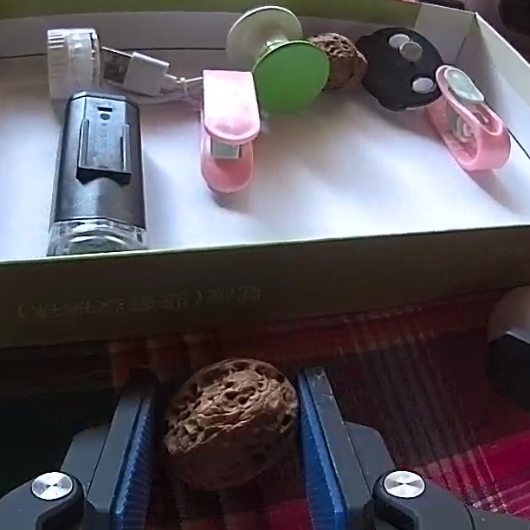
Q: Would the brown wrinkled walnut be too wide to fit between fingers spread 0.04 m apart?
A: Nope
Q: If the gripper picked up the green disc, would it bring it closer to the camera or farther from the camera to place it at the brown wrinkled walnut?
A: closer
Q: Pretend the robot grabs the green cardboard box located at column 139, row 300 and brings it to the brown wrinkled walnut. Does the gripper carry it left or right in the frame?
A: right
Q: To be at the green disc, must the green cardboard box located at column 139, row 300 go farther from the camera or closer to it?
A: farther
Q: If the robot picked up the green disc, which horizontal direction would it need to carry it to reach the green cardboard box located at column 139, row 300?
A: left
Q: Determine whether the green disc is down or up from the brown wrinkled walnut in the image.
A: up
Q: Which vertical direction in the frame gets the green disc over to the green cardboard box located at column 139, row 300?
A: down
